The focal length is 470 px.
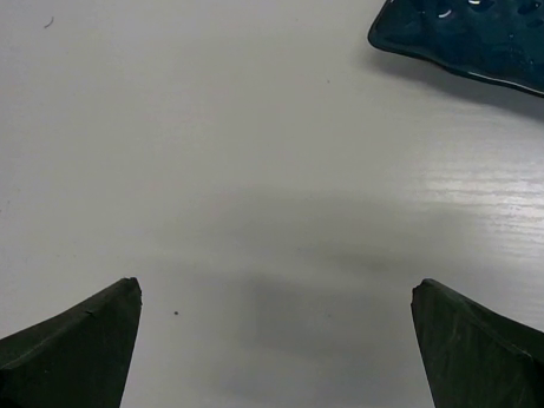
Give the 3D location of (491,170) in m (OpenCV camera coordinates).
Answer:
(0.104, -0.016, 0.217)

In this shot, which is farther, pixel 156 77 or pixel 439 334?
pixel 156 77

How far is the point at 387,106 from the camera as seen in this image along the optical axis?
0.775ft

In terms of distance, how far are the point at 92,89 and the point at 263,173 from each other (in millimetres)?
132

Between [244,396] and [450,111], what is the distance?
0.187 metres

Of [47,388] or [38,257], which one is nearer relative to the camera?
[47,388]

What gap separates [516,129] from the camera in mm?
214

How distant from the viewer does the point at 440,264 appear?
0.731ft

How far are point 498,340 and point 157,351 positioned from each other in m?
0.228

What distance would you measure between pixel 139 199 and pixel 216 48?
0.101 m

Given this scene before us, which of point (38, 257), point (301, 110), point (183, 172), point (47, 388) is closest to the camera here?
point (47, 388)

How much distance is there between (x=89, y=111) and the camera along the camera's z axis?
0.995 feet

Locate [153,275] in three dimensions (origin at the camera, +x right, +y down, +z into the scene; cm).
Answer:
(-7.1, 4.3, 28.0)

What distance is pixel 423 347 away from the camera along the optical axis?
13.7cm

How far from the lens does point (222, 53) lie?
271 millimetres

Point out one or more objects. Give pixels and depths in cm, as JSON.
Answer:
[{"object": "bare table", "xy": [133, 111], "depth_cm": 29.1}, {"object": "dark blue leaf-shaped plate", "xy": [536, 18], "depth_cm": 20.2}]

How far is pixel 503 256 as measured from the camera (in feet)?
0.700

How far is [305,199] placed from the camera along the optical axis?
0.249 meters
